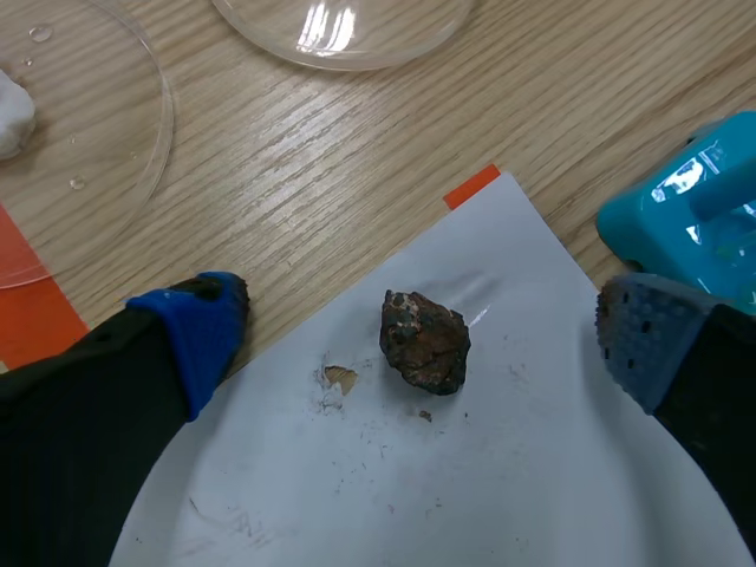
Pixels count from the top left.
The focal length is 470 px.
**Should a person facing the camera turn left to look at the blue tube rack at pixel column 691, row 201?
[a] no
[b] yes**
b

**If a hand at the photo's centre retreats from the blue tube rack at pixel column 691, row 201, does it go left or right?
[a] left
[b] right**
a

